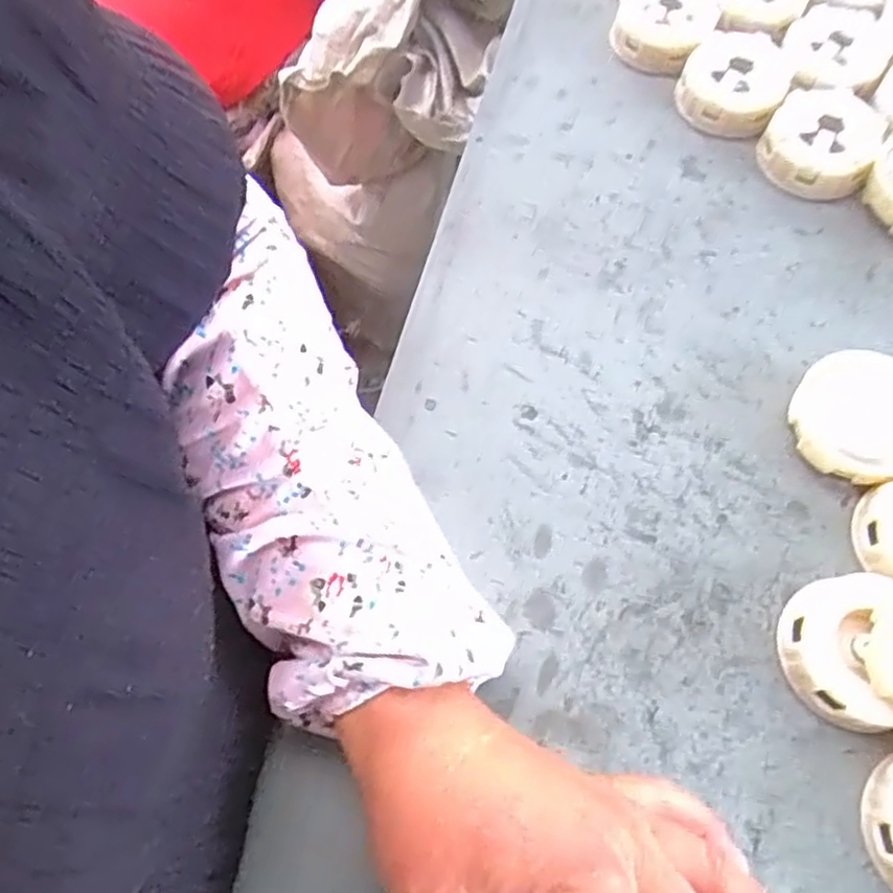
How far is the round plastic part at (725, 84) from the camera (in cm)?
43.8
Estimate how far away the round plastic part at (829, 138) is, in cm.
42.2
